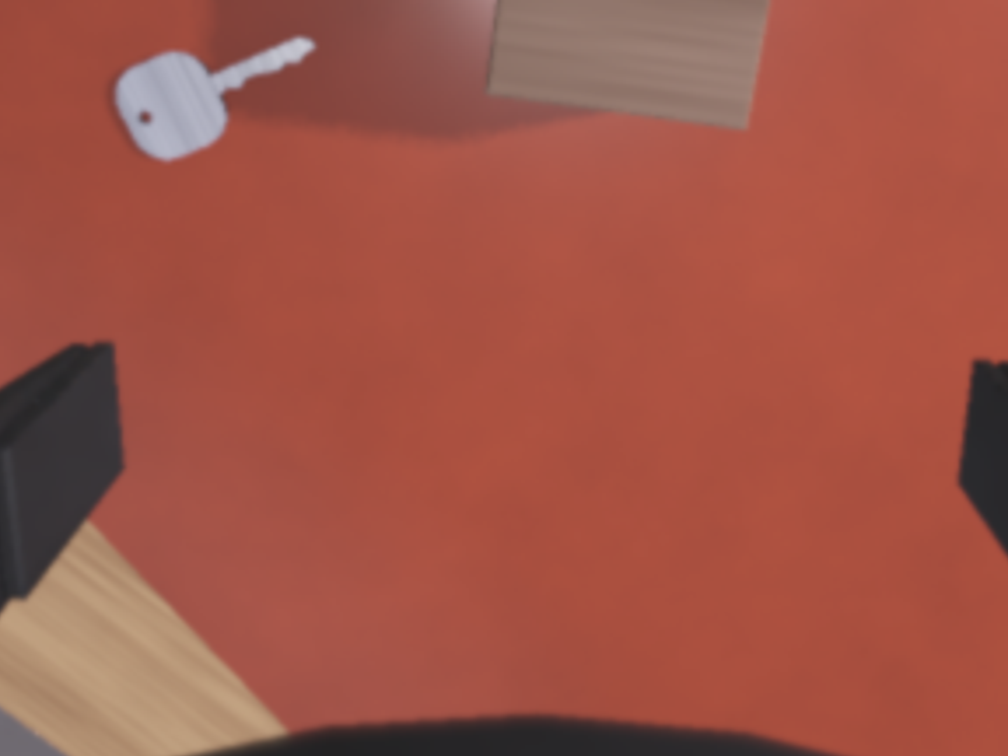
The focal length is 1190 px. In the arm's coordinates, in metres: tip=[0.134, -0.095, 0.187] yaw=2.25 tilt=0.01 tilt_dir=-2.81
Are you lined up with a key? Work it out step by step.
Key: at (187, 96)
Going straight down, the gripper lands at: (547, 114)
Gap right in the image ≈ -0.100 m
Gap up in the image ≈ 0.004 m
Image right, in the arm's axes = (cos(yaw), sin(yaw)) = (cos(2.25), sin(2.25)) = (-0.628, 0.778)
Image up, in the arm's axes = (-sin(yaw), cos(yaw)) = (-0.778, -0.628)
Move = gap right × image right + gap up × image up = -0.100 × (-0.628, 0.778) + 0.004 × (-0.778, -0.628) = (0.060, -0.080) m
Goal = tip + move = (0.134, -0.095) + (0.060, -0.080) = (0.194, -0.175) m
Length of the move = √(0.060² + (-0.080)²) = 0.100 m
Lined up (within 0.02 m)? 0.100 ≥ 0.02, so no
